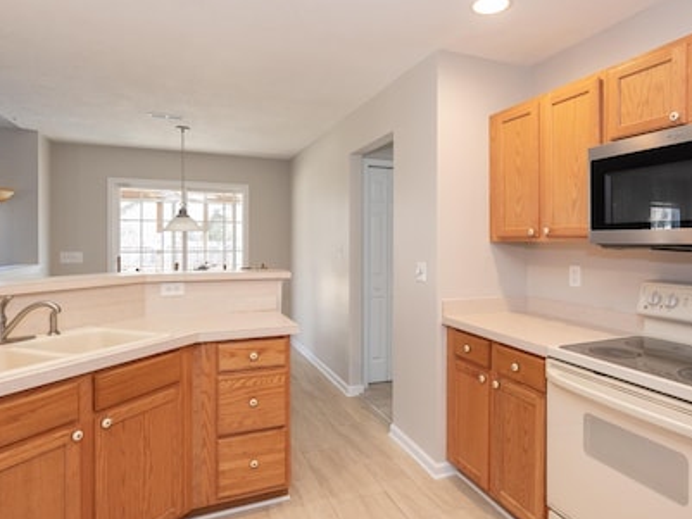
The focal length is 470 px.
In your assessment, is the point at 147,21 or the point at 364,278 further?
the point at 364,278

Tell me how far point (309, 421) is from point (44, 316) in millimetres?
1911

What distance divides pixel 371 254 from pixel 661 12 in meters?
2.75

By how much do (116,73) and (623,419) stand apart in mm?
3435

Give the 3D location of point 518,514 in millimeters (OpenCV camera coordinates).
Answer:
(782, 1141, 2076)

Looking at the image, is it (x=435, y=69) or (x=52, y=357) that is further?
(x=435, y=69)

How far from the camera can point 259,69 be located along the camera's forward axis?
9.91 feet

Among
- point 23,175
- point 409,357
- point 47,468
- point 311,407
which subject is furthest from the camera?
point 23,175

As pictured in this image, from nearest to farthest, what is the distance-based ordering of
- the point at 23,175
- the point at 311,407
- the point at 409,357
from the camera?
the point at 409,357 → the point at 311,407 → the point at 23,175

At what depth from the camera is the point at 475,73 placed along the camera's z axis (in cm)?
264

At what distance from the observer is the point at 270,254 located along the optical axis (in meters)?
6.34

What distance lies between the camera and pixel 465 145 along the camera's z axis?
8.62 feet

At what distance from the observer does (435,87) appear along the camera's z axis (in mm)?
2582

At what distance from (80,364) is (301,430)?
1941mm

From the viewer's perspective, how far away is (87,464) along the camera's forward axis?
1872mm

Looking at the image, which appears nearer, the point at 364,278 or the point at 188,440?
the point at 188,440

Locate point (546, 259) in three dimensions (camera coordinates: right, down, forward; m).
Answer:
(1.19, 0.00, 2.65)

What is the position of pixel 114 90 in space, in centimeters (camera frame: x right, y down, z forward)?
(-165, -124, 359)

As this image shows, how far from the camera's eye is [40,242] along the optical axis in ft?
16.7

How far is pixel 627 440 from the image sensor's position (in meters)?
1.50

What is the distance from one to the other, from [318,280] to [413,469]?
104 inches

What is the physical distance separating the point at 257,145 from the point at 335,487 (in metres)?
3.90

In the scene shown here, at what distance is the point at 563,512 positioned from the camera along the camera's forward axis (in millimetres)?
1769
